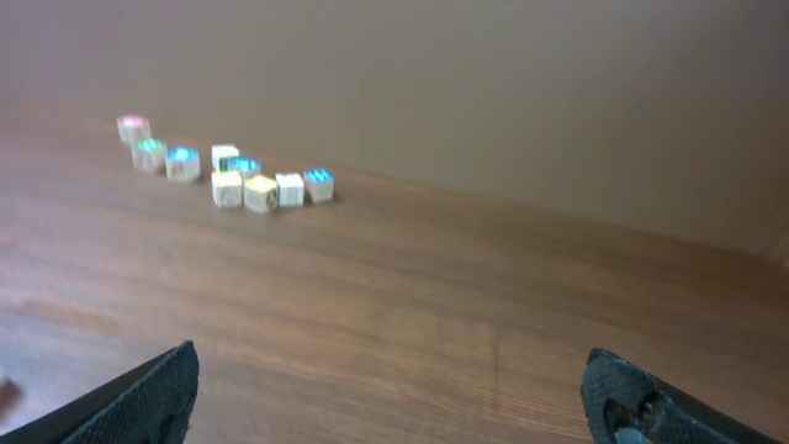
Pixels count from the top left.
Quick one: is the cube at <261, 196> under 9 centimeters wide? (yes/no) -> Yes
